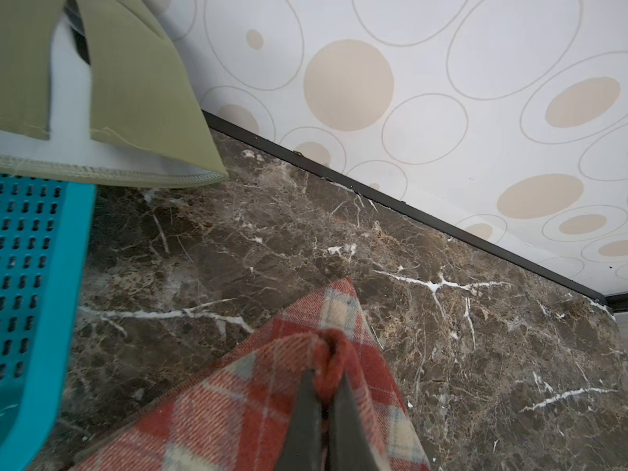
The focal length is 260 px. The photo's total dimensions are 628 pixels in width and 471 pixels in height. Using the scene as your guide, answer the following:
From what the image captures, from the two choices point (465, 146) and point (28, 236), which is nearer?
point (28, 236)

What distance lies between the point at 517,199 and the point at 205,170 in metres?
0.45

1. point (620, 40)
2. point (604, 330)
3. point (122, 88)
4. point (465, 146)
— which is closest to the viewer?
point (122, 88)

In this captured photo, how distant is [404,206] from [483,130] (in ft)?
0.49

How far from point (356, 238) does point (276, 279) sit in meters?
0.12

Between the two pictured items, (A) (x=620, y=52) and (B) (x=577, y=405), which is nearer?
(A) (x=620, y=52)

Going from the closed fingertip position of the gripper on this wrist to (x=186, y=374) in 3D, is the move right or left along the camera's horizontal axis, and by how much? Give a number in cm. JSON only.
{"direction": "left", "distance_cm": 11.4}

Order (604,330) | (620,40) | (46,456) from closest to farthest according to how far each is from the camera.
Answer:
(46,456)
(620,40)
(604,330)

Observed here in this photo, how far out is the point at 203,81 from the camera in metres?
0.33

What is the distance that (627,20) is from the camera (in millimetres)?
211

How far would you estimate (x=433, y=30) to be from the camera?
245 millimetres

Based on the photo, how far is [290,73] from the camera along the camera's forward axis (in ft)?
1.00

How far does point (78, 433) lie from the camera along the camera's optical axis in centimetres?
20.0

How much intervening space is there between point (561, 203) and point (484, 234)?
117 mm

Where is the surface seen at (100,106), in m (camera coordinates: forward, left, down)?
(0.159, 0.125, -0.071)

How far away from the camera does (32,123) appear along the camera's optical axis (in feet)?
0.51

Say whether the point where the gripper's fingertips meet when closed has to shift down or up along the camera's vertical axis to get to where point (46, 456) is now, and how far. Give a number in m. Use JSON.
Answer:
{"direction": "down", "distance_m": 0.094}

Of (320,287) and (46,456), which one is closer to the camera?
(46,456)

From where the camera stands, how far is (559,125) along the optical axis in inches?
11.62

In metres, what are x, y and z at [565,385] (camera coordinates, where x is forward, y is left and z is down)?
(0.409, -0.405, 0.226)

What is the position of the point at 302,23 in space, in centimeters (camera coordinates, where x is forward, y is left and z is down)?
(26.0, 1.0, -19.5)

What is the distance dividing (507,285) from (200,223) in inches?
19.27

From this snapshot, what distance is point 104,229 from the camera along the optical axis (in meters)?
0.25

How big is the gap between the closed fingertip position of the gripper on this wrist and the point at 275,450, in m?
0.04

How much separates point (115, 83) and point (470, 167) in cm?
40.4

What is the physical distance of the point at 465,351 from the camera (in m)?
0.36

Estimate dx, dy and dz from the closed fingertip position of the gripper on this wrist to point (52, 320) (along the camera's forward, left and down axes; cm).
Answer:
(4.2, 13.3, -1.1)
